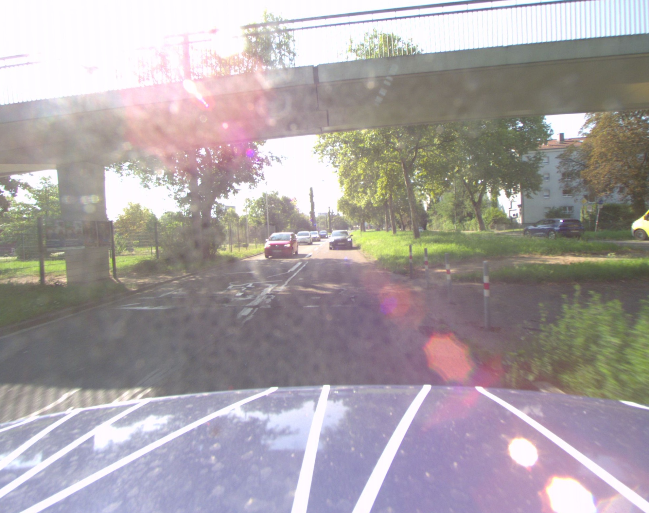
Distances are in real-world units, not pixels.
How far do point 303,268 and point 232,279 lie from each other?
3351 millimetres

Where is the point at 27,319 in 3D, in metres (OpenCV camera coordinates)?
(-5.47, 1.14, 5.61)

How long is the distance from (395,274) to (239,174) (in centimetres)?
1038

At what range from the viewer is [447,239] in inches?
960

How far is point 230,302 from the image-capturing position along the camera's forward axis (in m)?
7.29

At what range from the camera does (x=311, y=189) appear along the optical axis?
2627 inches

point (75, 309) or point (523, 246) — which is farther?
point (523, 246)

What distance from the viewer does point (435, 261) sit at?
1300 cm

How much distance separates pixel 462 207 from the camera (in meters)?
61.8

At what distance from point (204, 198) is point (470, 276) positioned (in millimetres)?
12603

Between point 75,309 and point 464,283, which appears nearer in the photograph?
point 75,309

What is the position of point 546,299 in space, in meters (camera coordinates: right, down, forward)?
(5.05, 0.95, 6.83)

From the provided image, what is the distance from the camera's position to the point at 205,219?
15.2 metres

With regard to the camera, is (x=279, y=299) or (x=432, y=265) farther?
(x=432, y=265)

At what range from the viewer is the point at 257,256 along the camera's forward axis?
64.9 feet

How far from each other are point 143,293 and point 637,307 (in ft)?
37.4

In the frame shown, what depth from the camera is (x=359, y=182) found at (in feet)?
99.1

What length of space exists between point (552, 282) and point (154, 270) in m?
13.4

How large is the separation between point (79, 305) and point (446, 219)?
75793 mm

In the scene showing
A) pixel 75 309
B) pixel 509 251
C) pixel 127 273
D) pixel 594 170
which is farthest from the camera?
pixel 594 170

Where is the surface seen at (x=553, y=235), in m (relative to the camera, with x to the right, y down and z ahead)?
(16.37, -1.57, 21.08)

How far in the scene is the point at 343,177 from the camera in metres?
24.9

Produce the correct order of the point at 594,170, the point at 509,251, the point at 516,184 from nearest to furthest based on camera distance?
1. the point at 509,251
2. the point at 594,170
3. the point at 516,184
